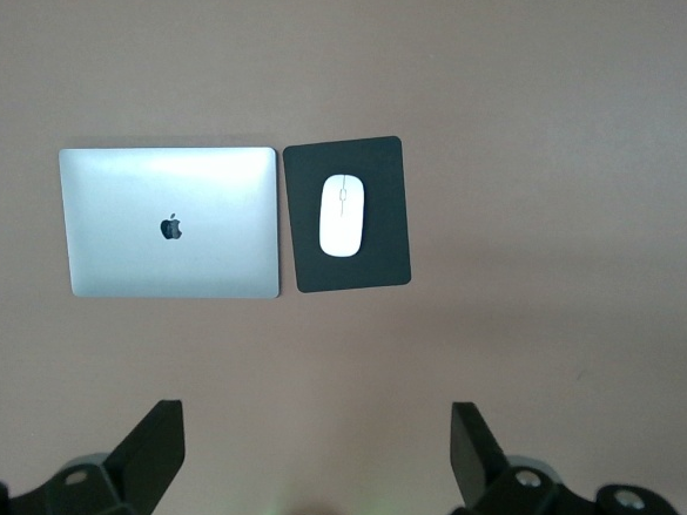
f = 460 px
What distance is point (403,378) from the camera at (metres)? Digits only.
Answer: 0.679
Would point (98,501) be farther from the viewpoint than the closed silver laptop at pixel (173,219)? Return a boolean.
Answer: false
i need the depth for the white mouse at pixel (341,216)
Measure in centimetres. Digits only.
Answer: 62.3
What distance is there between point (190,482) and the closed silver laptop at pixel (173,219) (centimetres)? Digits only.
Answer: 41.5
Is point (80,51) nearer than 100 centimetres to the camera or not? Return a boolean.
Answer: true
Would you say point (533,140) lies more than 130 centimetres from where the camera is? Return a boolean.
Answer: false
